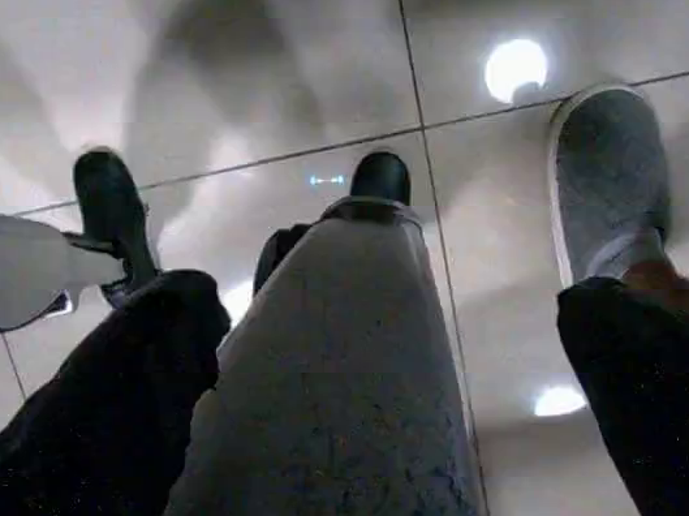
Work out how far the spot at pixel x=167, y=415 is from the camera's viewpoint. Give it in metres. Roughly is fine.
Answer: Around 0.08 metres
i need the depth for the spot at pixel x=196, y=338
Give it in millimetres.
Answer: Around 91 millimetres
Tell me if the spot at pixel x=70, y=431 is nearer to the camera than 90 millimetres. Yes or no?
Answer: Yes
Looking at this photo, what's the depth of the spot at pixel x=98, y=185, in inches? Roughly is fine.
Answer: Around 22 inches
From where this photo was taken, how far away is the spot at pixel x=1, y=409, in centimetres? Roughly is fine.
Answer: Around 63 centimetres
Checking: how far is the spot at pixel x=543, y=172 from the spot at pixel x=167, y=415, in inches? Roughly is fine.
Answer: Around 21 inches
